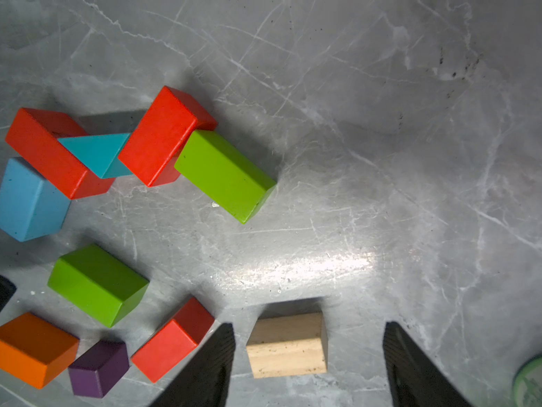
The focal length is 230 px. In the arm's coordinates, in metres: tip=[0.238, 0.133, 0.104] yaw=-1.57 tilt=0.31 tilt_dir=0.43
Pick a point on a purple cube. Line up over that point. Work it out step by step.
Purple cube: at (96, 370)
Where the gripper would land: (314, 248)
Error right in the image ≈ -0.189 m
Error up in the image ≈ -0.105 m
Image right, in the arm's axes = (cos(yaw), sin(yaw)) = (cos(-1.57), sin(-1.57)) = (0.001, -1.000)
Image up, in the arm's axes = (-sin(yaw), cos(yaw)) = (1.000, 0.001)
Move = error right × image right + error up × image up = -0.189 × (0.001, -1.000) + (-0.105) × (1.000, 0.001) = (-0.105, 0.189) m
Target = tip + move = (0.238, 0.133) + (-0.105, 0.189) = (0.133, 0.322) m
Distance to move = √((-0.105)² + 0.189²) = 0.216 m
Lined up before moving (within 0.02 m)? 0.216 ≥ 0.02, so no
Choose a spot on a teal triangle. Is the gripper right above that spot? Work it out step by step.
Teal triangle: at (96, 151)
Where the gripper would land: (314, 248)
Error right in the image ≈ -0.152 m
Error up in the image ≈ 0.071 m
Image right, in the arm's axes = (cos(yaw), sin(yaw)) = (cos(-1.57), sin(-1.57)) = (0.001, -1.000)
Image up, in the arm's axes = (-sin(yaw), cos(yaw)) = (1.000, 0.001)
Move = error right × image right + error up × image up = -0.152 × (0.001, -1.000) + 0.071 × (1.000, 0.001) = (0.071, 0.152) m
Target = tip + move = (0.238, 0.133) + (0.071, 0.152) = (0.309, 0.285) m
Distance to move = √(0.071² + 0.152²) = 0.168 m
Lined up (within 0.02 m)? 0.168 ≥ 0.02, so no
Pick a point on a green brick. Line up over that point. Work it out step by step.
Green brick: at (92, 279)
Where the gripper would land: (314, 248)
Error right in the image ≈ -0.176 m
Error up in the image ≈ -0.023 m
Image right, in the arm's axes = (cos(yaw), sin(yaw)) = (cos(-1.57), sin(-1.57)) = (0.001, -1.000)
Image up, in the arm's axes = (-sin(yaw), cos(yaw)) = (1.000, 0.001)
Move = error right × image right + error up × image up = -0.176 × (0.001, -1.000) + (-0.023) × (1.000, 0.001) = (-0.023, 0.176) m
Target = tip + move = (0.238, 0.133) + (-0.023, 0.176) = (0.215, 0.309) m
Distance to move = √((-0.023)² + 0.176²) = 0.177 m
Lined up before moving (within 0.02 m)? 0.177 ≥ 0.02, so no
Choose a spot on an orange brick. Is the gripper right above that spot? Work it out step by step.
Orange brick: at (29, 349)
Where the gripper would land: (314, 248)
Error right in the image ≈ -0.257 m
Error up in the image ≈ -0.094 m
Image right, in the arm's axes = (cos(yaw), sin(yaw)) = (cos(-1.57), sin(-1.57)) = (0.001, -1.000)
Image up, in the arm's axes = (-sin(yaw), cos(yaw)) = (1.000, 0.001)
Move = error right × image right + error up × image up = -0.257 × (0.001, -1.000) + (-0.094) × (1.000, 0.001) = (-0.094, 0.257) m
Target = tip + move = (0.238, 0.133) + (-0.094, 0.257) = (0.144, 0.390) m
Distance to move = √((-0.094)² + 0.257²) = 0.274 m
Lined up (within 0.02 m)? 0.274 ≥ 0.02, so no
